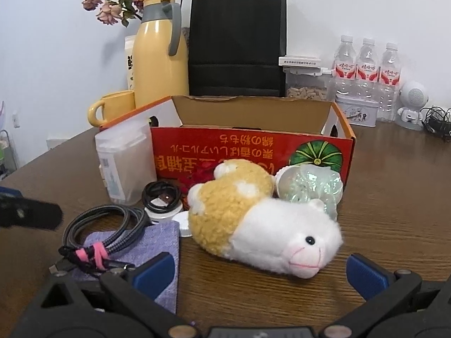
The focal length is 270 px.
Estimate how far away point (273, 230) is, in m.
0.179
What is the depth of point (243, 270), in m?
0.203
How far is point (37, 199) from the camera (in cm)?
27.9
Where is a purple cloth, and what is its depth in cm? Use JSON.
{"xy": [159, 238], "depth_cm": 21.7}
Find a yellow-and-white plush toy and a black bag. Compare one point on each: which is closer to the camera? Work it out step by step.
Yellow-and-white plush toy: pixel (236, 220), depth: about 18.5 cm
Black bag: pixel (238, 33), depth: about 58.2 cm
Depths: 18.5 < 58.2
Answer: yellow-and-white plush toy
